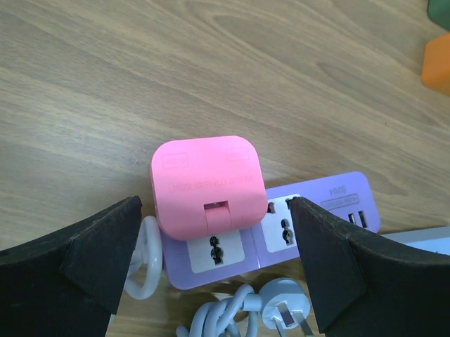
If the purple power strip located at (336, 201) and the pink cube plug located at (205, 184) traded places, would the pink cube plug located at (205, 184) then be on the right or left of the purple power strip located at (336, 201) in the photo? Right.
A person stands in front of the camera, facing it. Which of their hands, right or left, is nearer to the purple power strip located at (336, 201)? Left.
